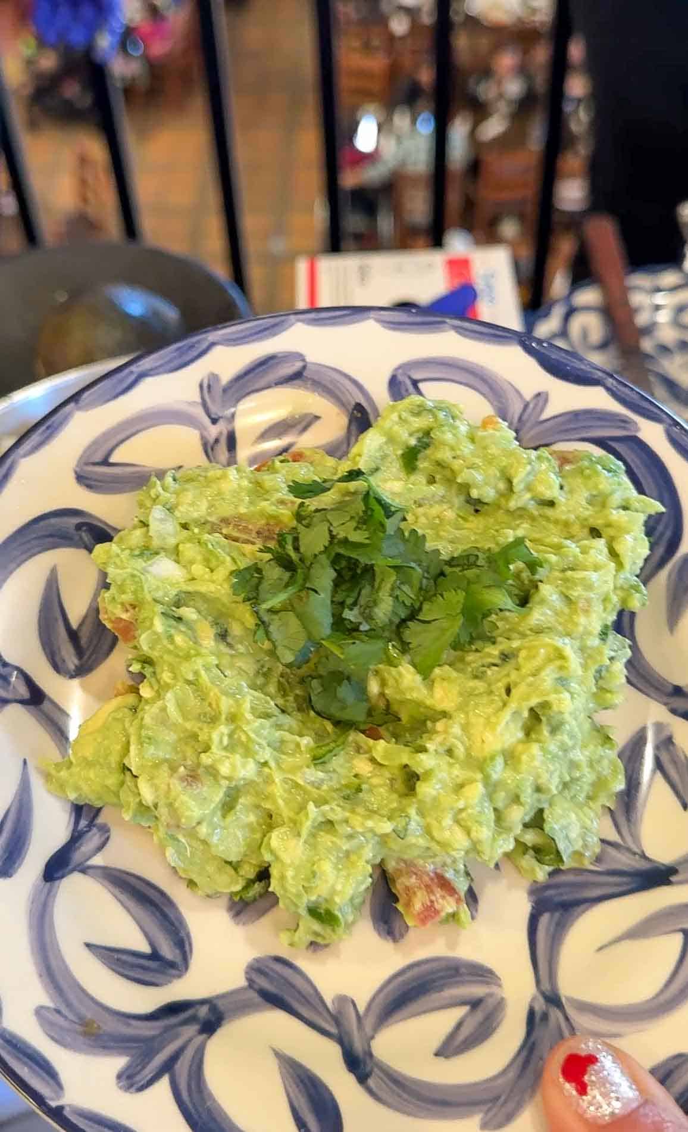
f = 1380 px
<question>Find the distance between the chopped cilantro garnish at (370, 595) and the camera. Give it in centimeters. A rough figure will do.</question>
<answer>32 cm.</answer>
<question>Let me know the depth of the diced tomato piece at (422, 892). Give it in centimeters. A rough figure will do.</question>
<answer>31 cm.</answer>
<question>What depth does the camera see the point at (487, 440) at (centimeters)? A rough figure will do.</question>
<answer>34 cm.</answer>
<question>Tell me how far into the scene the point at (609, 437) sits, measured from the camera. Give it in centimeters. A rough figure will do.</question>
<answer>35 cm.</answer>
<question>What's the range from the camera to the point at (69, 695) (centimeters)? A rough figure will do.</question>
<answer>33 cm.</answer>
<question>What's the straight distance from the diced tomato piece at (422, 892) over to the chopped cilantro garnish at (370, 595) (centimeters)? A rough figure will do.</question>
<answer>7 cm.</answer>
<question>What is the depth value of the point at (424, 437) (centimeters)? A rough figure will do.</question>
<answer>34 cm.</answer>
